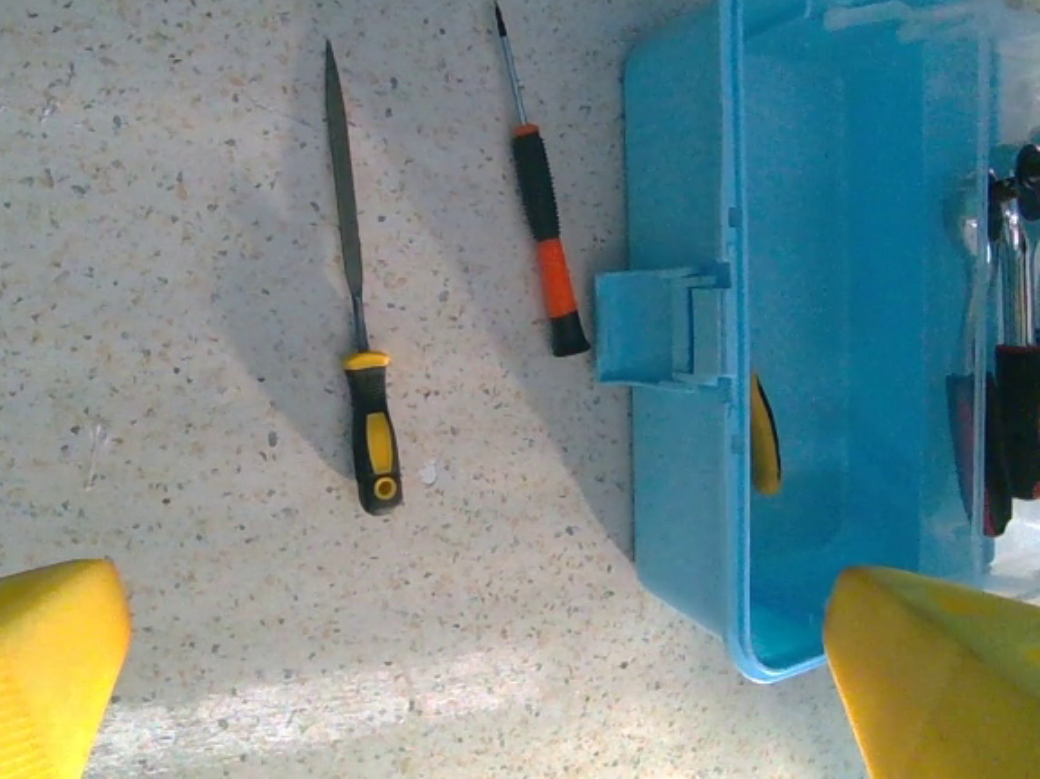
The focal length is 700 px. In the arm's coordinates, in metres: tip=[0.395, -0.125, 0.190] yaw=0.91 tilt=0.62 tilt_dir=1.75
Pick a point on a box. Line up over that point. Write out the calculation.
Box: at (680, 509)
Going straight down, the gripper lands at: (263, 429)
Gap right in the image ≈ 0.155 m
Gap up in the image ≈ -0.035 m
Image right, in the arm's axes = (cos(yaw), sin(yaw)) = (cos(0.91), sin(0.91)) = (0.614, 0.790)
Image up, in the arm's axes = (-sin(yaw), cos(yaw)) = (-0.790, 0.614)
Move = gap right × image right + gap up × image up = 0.155 × (0.614, 0.790) + (-0.035) × (-0.790, 0.614) = (0.123, 0.101) m
Target = tip + move = (0.395, -0.125) + (0.123, 0.101) = (0.518, -0.024) m
Length of the move = √(0.123² + 0.101²) = 0.159 m
Lined up before the move (within 0.02 m)? 0.159 ≥ 0.02, so no
